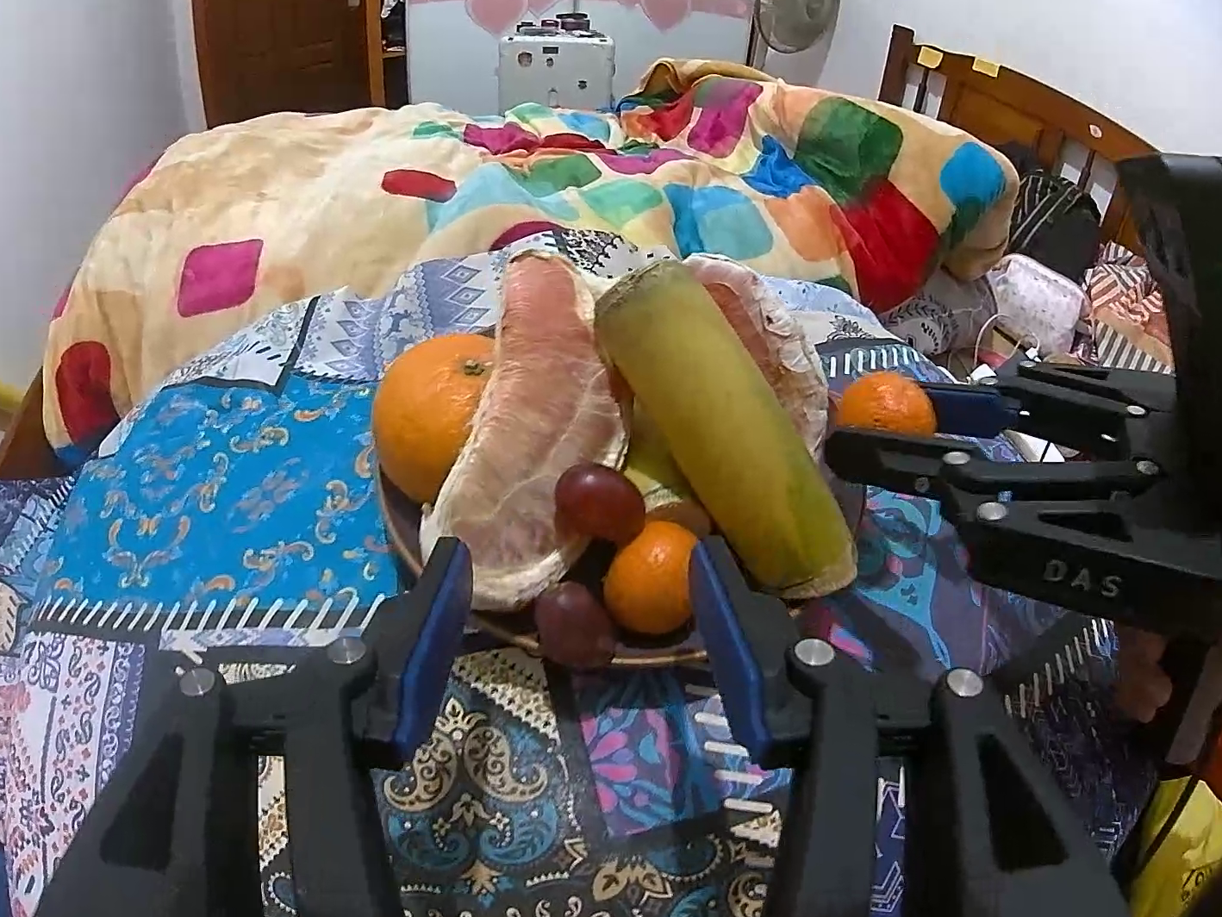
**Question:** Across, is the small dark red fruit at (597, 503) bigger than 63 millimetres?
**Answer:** No.

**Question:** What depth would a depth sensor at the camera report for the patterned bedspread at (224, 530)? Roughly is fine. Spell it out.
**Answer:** One hundred seventy-nine millimetres.

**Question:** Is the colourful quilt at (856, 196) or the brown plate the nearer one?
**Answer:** The brown plate.

